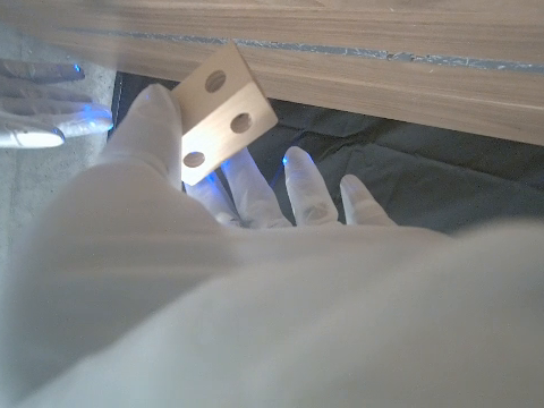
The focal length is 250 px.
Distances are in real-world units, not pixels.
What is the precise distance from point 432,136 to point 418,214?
0.141 meters

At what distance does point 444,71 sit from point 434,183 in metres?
0.267

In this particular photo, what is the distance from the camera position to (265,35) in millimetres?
314

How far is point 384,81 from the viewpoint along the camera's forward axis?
1.131 ft

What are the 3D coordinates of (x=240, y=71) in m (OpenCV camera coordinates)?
(-0.013, -0.052, 0.110)

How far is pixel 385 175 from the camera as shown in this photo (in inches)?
20.82

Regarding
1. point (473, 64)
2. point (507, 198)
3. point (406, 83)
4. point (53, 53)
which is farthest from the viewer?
point (53, 53)

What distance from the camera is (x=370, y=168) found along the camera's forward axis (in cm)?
53.9

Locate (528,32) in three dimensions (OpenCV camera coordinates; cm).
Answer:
(19.4, -11.9, 19.5)

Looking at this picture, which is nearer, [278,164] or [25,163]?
[278,164]

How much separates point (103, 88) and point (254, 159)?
0.612m

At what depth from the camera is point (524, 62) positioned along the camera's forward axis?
0.231 meters

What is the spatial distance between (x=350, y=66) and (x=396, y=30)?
0.099 meters

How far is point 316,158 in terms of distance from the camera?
22.82 inches

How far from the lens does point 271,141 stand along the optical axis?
2.035ft

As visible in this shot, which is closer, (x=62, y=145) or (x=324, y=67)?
(x=324, y=67)

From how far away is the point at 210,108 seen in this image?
0.112 metres

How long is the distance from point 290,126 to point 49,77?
430mm

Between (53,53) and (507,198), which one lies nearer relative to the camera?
(507,198)

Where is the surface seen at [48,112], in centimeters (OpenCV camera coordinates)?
(-24.3, -9.1, 27.4)

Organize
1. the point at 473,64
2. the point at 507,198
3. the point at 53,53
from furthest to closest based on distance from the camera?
the point at 53,53 > the point at 507,198 > the point at 473,64

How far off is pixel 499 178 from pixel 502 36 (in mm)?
352

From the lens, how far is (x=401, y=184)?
51.9 cm
